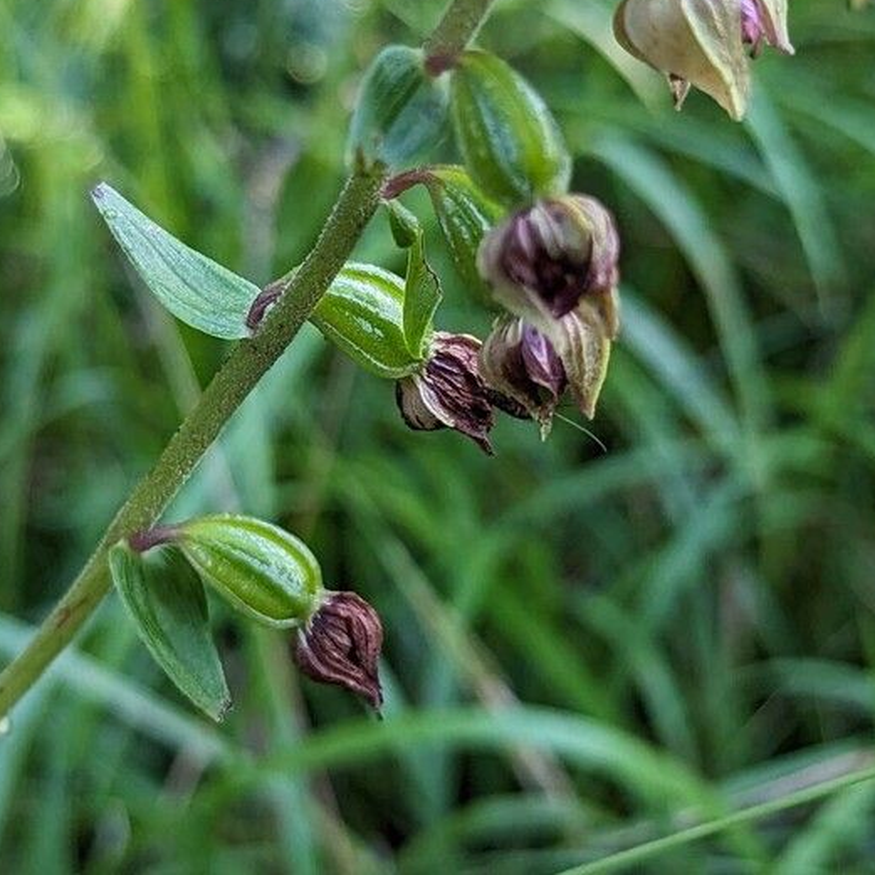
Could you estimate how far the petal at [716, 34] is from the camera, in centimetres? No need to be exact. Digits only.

15

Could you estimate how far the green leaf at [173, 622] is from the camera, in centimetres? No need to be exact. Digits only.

16

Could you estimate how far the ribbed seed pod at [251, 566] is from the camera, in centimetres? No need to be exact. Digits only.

16

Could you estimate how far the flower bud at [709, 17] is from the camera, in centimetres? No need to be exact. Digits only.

15

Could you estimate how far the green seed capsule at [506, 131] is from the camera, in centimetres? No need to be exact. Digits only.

14

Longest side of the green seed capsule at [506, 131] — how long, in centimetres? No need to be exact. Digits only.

1

